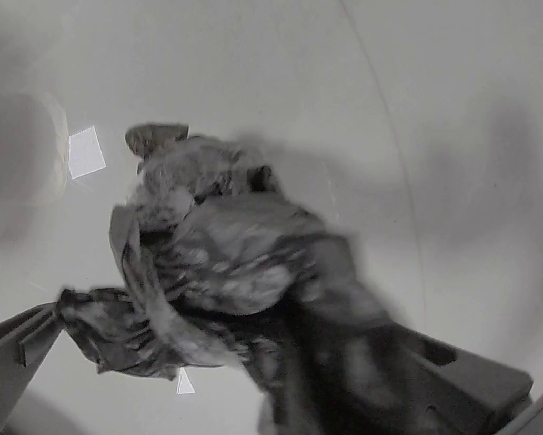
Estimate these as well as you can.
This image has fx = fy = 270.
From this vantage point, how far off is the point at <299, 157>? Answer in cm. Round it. About 20 cm.
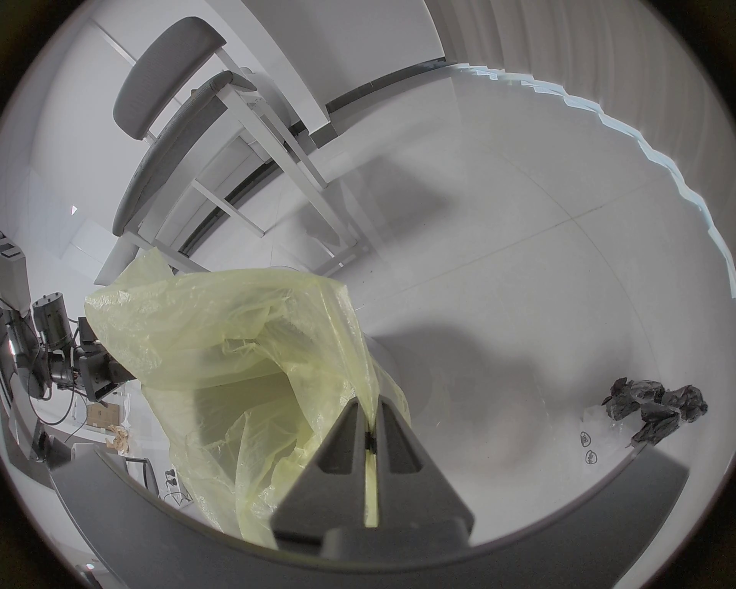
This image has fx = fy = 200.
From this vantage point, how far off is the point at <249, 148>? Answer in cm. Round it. About 80 cm.
